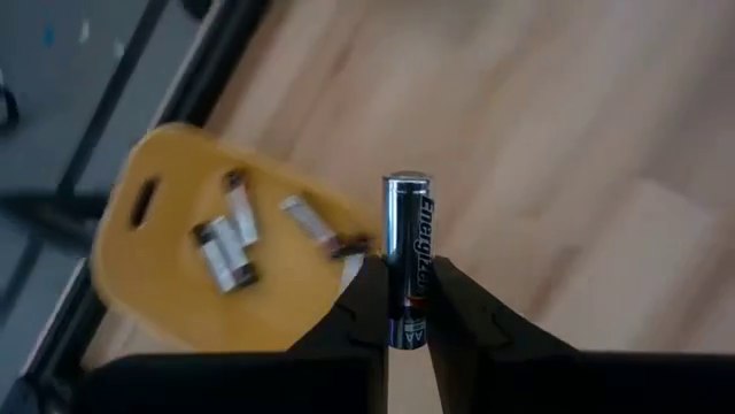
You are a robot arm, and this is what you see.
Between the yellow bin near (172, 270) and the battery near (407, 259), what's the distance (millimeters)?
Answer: Around 204 millimeters, point to point.
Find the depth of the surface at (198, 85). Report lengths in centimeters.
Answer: 24.5 centimeters or so.
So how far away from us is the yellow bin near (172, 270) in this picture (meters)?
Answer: 0.242 meters or so.
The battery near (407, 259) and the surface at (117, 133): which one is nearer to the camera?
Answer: The battery near (407, 259) sits closer.
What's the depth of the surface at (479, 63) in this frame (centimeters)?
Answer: About 22.1 centimeters from the camera.
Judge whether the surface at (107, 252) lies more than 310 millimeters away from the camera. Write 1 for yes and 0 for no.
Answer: 0
